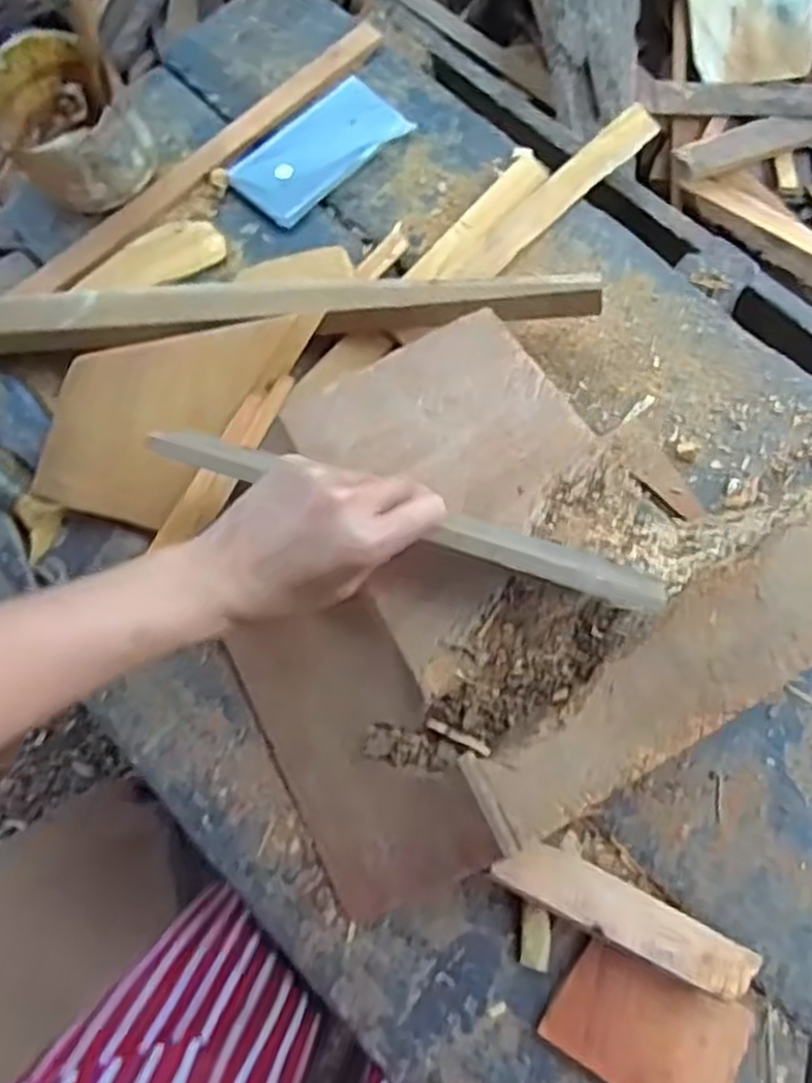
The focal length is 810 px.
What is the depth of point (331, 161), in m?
0.79
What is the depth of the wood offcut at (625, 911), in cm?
57.9
